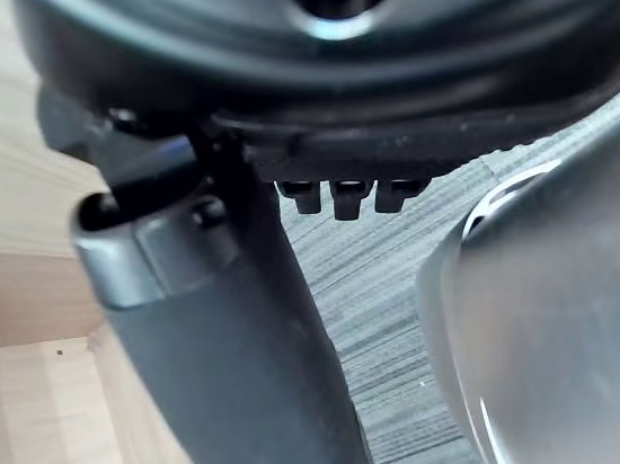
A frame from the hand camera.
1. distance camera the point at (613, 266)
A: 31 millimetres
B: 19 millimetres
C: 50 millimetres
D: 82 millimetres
D: 82 millimetres
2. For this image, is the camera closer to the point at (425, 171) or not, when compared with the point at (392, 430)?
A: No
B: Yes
B: Yes
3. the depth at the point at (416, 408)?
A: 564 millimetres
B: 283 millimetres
A: 564 millimetres
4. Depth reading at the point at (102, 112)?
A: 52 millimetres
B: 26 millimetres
A: 52 millimetres
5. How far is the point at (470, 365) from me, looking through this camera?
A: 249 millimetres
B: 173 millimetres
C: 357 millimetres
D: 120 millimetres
D: 120 millimetres
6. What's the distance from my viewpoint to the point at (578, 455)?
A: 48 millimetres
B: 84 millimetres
B: 84 millimetres
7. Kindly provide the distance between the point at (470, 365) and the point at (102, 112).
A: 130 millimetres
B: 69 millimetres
A: 130 millimetres
